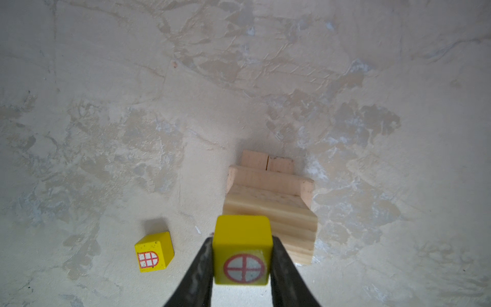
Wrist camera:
Give the vertical distance between the gripper's pointing direction and the yellow cube at pixel column 243, row 247 in the hand-mounted camera view. Give it in cm. Tell me briefly.
=> Shift 1 centimetre up to line up.
